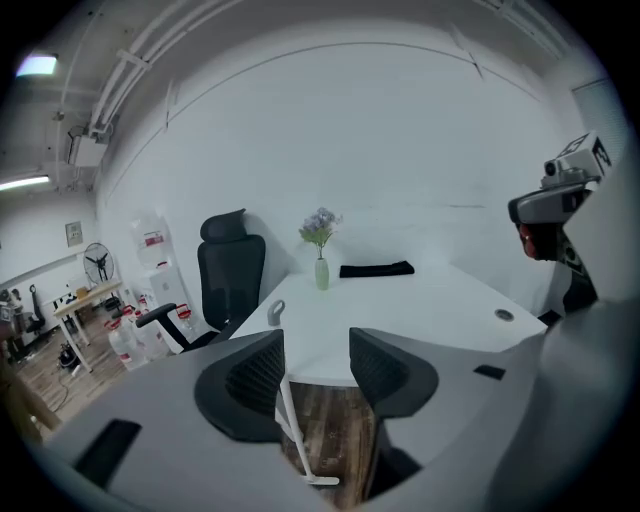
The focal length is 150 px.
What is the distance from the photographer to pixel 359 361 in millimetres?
83

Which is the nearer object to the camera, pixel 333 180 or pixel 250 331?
pixel 250 331

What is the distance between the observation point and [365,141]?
0.62 metres

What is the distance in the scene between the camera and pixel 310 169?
0.71 m

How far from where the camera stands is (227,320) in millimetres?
780

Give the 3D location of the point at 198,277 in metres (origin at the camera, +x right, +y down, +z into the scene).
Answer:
(-0.987, 0.173, 1.043)

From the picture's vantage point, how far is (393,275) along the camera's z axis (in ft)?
2.21

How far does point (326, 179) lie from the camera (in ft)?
2.33

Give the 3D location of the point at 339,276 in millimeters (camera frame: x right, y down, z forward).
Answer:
(102, 98, 730)

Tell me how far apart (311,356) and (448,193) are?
3.115 feet

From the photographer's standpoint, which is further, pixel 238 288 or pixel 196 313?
pixel 196 313

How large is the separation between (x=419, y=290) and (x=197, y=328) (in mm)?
1542

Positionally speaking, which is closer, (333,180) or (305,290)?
(305,290)

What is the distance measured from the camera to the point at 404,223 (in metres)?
0.70

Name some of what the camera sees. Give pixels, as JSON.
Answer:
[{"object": "pole", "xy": [289, 420]}]

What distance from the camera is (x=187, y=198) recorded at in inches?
34.55

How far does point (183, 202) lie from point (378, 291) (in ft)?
4.68

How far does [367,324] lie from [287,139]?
919mm
